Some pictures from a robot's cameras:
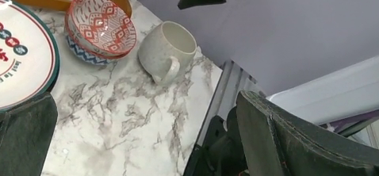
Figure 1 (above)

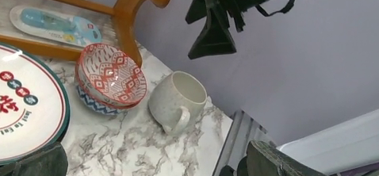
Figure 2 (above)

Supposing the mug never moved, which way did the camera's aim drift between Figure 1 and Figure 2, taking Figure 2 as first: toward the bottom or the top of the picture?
the bottom

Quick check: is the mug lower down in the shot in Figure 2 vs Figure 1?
yes

